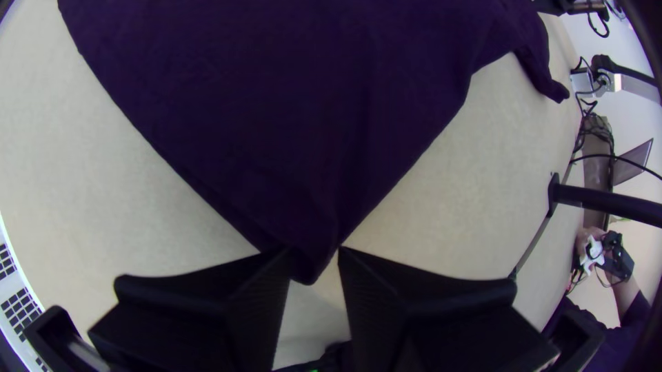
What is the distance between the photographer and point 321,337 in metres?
0.15

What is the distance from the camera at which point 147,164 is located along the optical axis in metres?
0.12

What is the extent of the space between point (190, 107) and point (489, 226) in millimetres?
258

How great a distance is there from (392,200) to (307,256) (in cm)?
6.7

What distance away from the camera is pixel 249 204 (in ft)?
0.43

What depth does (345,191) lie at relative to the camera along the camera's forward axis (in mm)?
145

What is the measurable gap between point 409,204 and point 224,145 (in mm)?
125

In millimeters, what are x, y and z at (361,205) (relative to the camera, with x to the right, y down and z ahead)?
(30, 9, 148)

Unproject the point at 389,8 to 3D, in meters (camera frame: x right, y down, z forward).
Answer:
(0.057, -0.138, 0.134)

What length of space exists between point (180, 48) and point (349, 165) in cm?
13.3

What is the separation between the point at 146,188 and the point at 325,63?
5.27 inches

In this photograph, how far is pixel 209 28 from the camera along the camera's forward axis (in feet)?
0.38

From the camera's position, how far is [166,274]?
12.6 cm

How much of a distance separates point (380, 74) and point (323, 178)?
0.08 metres

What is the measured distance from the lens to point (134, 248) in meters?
0.12

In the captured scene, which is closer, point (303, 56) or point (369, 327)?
point (369, 327)

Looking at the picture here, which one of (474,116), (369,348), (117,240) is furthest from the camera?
(474,116)

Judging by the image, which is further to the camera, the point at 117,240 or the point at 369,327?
the point at 117,240

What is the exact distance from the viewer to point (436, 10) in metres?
0.14

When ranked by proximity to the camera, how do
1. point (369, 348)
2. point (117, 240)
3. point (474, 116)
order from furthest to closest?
point (474, 116) → point (117, 240) → point (369, 348)

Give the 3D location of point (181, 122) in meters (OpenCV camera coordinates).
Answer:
(-0.077, -0.040, 0.120)

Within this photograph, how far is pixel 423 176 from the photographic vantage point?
0.510 feet
